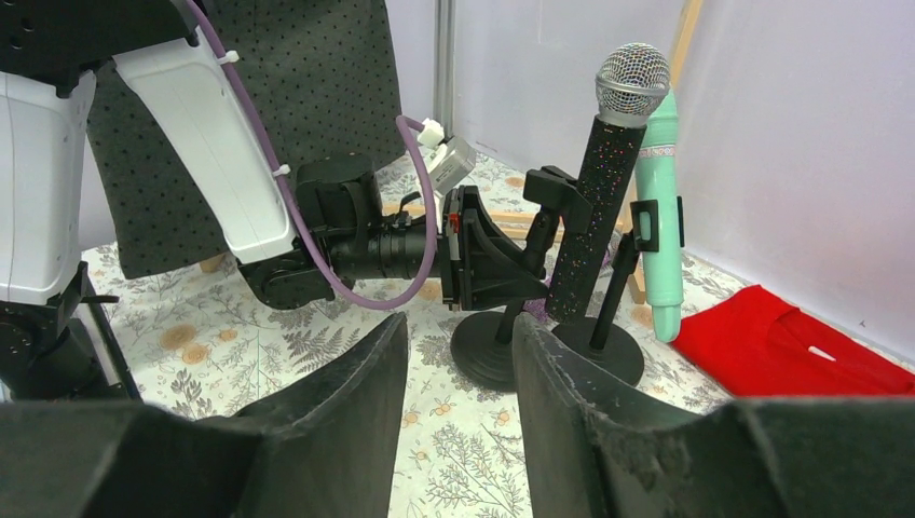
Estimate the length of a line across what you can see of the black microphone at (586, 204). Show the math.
Actual span ≈ 22.7 cm
Edges: (547, 311), (646, 44)
Span in pixels = sqrt((646 - 547)^2 + (311 - 44)^2) = 285 px
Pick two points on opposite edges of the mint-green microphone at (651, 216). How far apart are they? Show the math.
Actual span ≈ 3.7 cm
Edges: (636, 217), (680, 216)
Span in pixels = sqrt((680 - 636)^2 + (217 - 216)^2) = 44 px
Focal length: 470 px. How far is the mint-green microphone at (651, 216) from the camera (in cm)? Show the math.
Depth = focal length * actual span / span in pixels = 470 * 3.7 / 44 = 39.5 cm
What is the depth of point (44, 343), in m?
0.407
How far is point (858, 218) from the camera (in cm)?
57.4
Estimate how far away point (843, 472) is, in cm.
3.1
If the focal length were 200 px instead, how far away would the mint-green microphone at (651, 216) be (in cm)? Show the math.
Depth = focal length * actual span / span in pixels = 200 * 3.7 / 44 = 16.8 cm
